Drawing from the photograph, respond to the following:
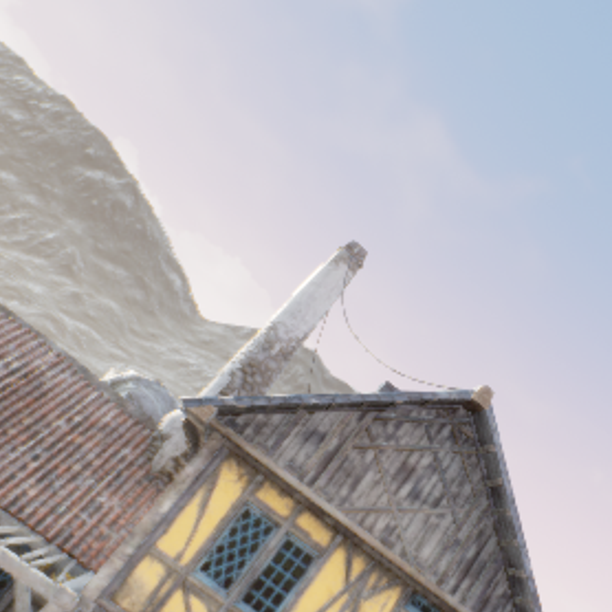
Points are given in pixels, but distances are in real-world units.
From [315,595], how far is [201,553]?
1863 mm

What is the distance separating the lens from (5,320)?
53.5 ft

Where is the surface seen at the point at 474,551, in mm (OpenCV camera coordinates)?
(2780, 4072, 10886)

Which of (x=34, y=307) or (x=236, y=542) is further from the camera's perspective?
(x=34, y=307)

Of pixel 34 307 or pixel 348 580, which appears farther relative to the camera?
pixel 34 307

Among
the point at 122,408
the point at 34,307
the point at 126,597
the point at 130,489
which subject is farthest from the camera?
the point at 34,307

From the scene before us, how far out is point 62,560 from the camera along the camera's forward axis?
1294 centimetres

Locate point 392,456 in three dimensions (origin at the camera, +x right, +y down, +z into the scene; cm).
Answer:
(146, 251, 1118)

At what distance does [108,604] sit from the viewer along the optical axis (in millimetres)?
10256

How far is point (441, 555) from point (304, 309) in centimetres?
770

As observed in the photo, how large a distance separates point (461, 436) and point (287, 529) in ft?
10.5

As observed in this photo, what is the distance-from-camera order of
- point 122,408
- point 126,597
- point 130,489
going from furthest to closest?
1. point 122,408
2. point 130,489
3. point 126,597

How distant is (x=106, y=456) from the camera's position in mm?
15001

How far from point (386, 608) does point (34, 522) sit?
6442 millimetres

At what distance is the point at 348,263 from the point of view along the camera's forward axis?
17543 millimetres

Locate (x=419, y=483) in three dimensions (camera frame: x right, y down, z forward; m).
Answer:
(1.89, 2.95, 11.11)

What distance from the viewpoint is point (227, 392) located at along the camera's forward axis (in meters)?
16.1

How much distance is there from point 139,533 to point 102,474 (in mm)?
4278

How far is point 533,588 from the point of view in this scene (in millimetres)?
10169

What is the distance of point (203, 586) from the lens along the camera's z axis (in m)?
10.5

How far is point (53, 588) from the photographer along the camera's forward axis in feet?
33.8

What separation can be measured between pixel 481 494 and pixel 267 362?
22.2 feet
